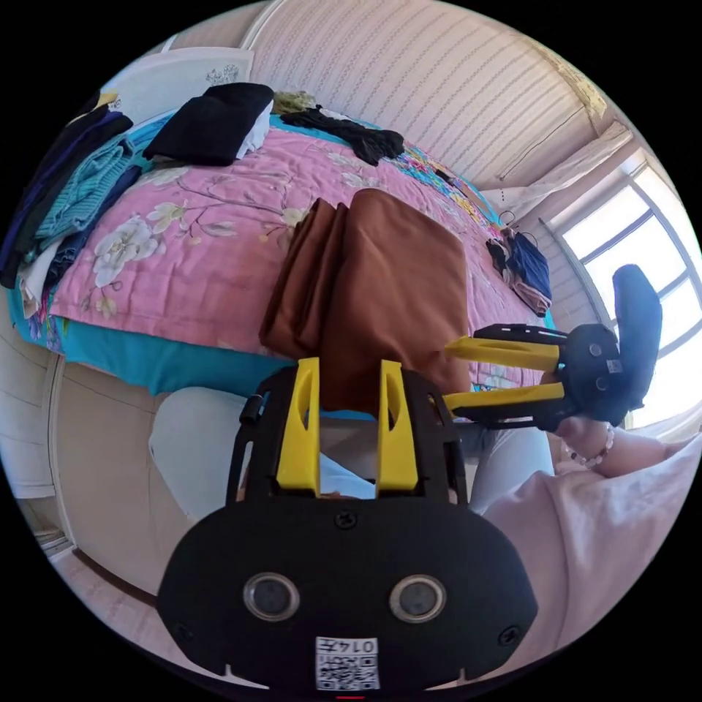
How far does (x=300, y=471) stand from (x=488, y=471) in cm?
47.9

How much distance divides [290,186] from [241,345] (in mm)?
321

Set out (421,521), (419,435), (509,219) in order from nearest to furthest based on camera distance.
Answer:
(421,521) < (419,435) < (509,219)

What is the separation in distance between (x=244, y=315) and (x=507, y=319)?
2.082 feet

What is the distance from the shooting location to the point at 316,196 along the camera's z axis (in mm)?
316

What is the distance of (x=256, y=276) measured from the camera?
23.0 centimetres

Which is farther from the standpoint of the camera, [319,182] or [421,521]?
[319,182]

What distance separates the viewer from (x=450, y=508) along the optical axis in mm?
47

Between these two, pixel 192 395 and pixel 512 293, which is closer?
pixel 192 395

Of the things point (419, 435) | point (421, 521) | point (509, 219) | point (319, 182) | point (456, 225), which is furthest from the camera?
point (509, 219)

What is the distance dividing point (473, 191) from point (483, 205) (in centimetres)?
24.4

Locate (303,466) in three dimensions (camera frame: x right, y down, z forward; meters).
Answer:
(-0.017, 0.037, 0.064)

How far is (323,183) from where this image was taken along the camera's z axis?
34.8 centimetres

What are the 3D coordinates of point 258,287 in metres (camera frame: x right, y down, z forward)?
(-0.117, -0.089, 0.229)

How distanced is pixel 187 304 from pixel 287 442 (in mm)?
227

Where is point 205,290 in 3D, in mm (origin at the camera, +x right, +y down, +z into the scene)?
(-176, -82, 200)

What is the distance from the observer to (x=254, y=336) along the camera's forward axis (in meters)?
0.22

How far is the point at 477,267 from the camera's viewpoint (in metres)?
0.53

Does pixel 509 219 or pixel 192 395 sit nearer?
pixel 192 395

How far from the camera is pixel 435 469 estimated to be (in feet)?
0.20

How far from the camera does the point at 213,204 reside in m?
0.22

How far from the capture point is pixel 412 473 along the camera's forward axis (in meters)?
0.06

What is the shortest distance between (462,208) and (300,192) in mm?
887
